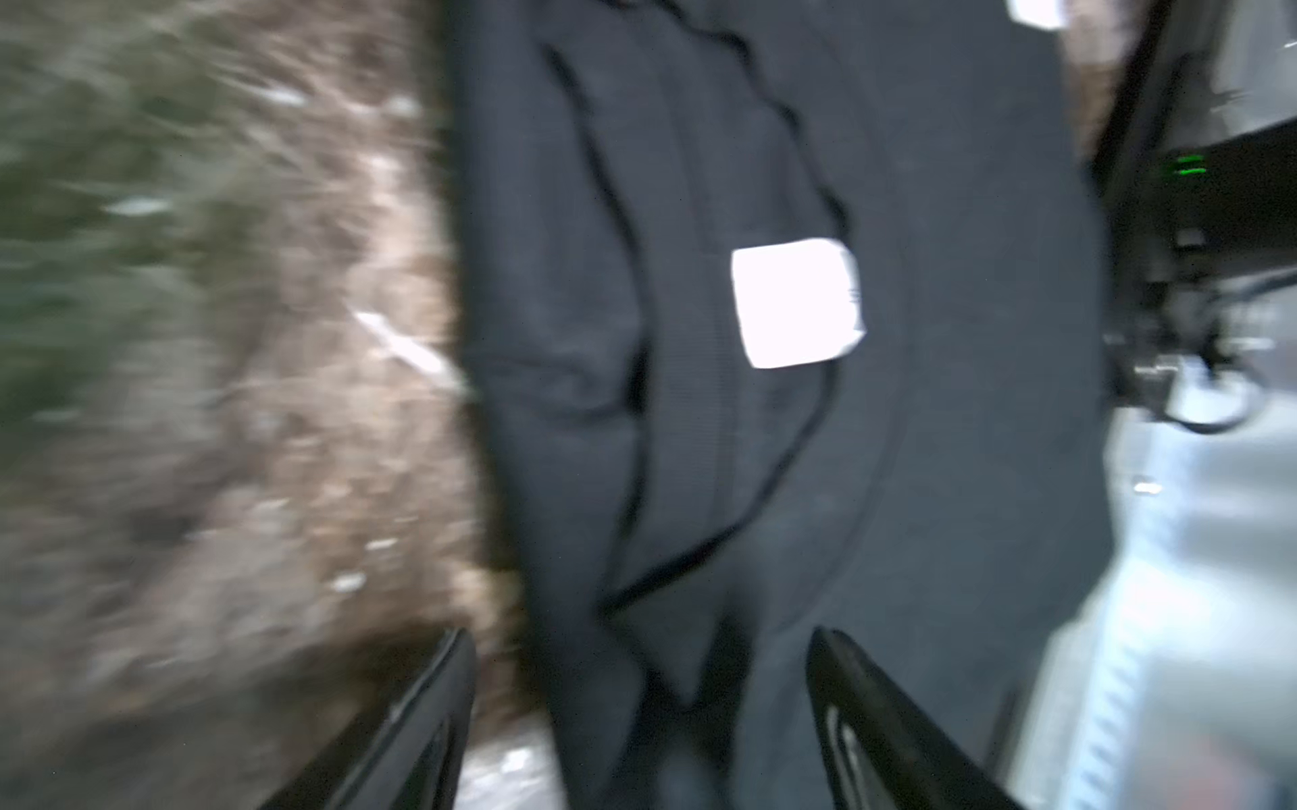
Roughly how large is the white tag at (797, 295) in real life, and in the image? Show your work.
Actual size ≈ 2.9 cm
Edge pixels: (790, 243), (807, 362)
Apparent size = sqrt((807 - 790)^2 + (362 - 243)^2) = 120 px
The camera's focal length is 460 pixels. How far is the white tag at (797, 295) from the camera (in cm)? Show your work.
Distance from the camera = focal length * actual size / apparent size = 460 * 2.9 / 120 = 11.1 cm
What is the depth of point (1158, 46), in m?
0.238
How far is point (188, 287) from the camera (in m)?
0.080
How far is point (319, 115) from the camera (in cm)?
8.9
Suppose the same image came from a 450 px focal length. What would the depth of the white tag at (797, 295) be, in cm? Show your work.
Distance from the camera = focal length * actual size / apparent size = 450 * 2.9 / 120 = 10.9 cm
